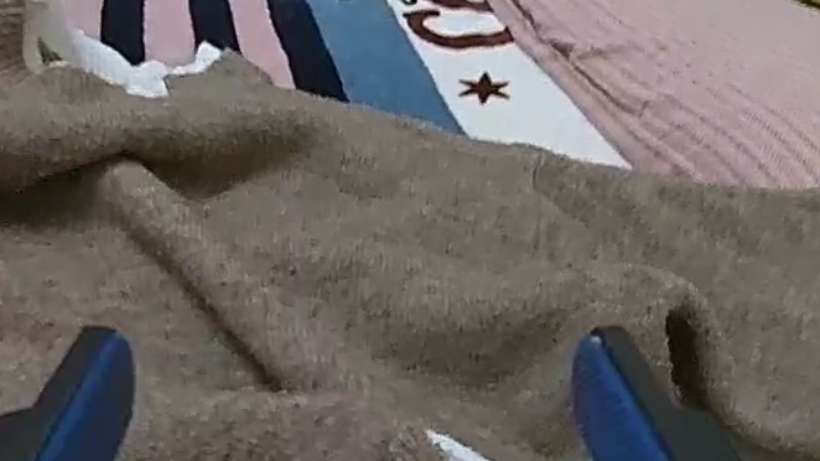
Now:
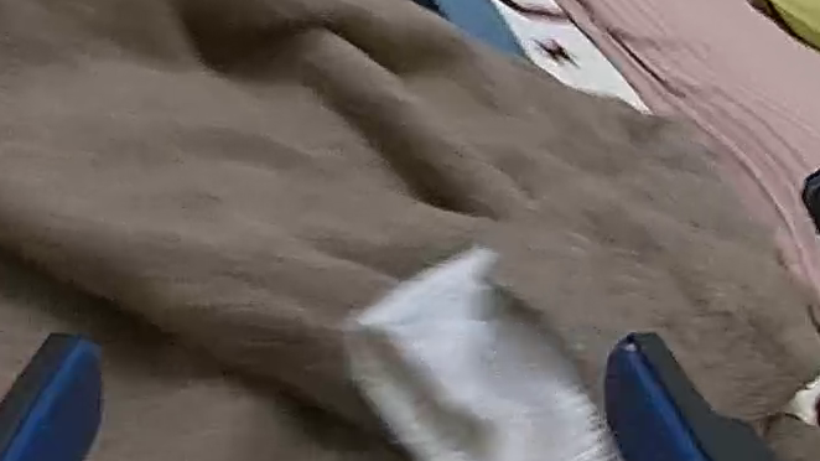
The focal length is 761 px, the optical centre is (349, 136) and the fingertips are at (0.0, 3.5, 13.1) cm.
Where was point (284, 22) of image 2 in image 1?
[69, 167]
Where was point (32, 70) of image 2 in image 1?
out of view
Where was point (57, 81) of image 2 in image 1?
out of view
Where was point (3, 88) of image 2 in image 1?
out of view
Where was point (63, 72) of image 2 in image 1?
out of view
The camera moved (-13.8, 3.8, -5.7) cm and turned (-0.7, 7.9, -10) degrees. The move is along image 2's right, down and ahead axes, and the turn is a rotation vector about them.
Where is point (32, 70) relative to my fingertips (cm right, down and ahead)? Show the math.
Match in image 1: out of view, so can't triangulate
Estimated depth ≈ 27.4 cm
Right of the camera ≈ -12.2 cm
Down from the camera ≈ -2.6 cm
Offset = (right, down, depth) - fingertips = (-12.2, -2.6, 27.4) - (0.0, 3.5, 13.1) = (-12.2, -6.1, 14.3) cm
Between the fingers? no
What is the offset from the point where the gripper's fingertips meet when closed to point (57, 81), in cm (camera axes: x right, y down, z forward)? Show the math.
Match in image 1: out of view, so can't triangulate
Estimated depth ≈ 27.7 cm
Right of the camera ≈ -11.2 cm
Down from the camera ≈ -2.1 cm
Offset = (right, down, depth) - fingertips = (-11.2, -2.1, 27.7) - (0.0, 3.5, 13.1) = (-11.2, -5.6, 14.6) cm
Between the fingers? no
